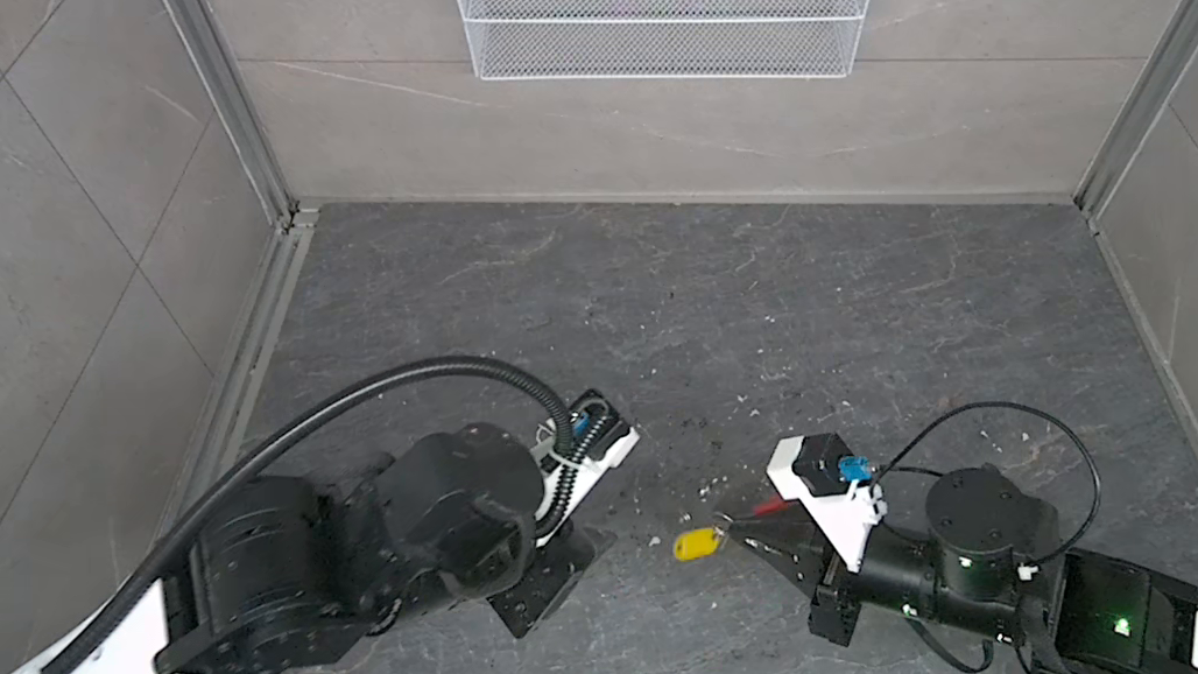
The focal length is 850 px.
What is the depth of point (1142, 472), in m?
0.962
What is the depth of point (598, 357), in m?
1.061
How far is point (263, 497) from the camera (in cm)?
40.1
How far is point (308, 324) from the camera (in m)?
1.096
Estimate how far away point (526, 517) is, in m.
0.418
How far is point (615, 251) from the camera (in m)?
1.176
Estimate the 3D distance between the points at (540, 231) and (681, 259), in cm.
20.5
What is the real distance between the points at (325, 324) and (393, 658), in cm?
43.7
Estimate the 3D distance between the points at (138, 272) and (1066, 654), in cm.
94.5
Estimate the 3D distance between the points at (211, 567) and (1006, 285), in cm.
102.5
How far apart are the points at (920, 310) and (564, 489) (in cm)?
75.0
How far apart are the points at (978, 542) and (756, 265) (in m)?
0.699
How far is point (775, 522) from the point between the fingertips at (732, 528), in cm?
4.6
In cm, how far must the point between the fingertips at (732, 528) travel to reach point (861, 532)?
10.6
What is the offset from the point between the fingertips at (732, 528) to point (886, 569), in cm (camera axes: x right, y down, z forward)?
9.4, 0.2, -8.3
